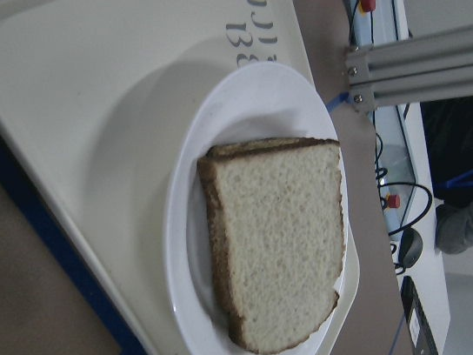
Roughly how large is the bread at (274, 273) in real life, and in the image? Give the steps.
True span ≈ 13.8 cm
Opposite edges: (267, 139), (279, 350)
Span in pixels = √((279 - 267)² + (350 - 139)²) = 211 px
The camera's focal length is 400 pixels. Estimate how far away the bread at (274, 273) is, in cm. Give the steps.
Depth = focal length × true span / span in pixels = 400 × 13.8 / 211 = 26.2 cm
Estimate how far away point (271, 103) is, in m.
0.272
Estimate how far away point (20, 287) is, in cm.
17.9
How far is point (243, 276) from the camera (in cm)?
24.0
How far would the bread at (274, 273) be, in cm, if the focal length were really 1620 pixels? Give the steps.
Depth = focal length × true span / span in pixels = 1620 × 13.8 / 211 = 106.0 cm
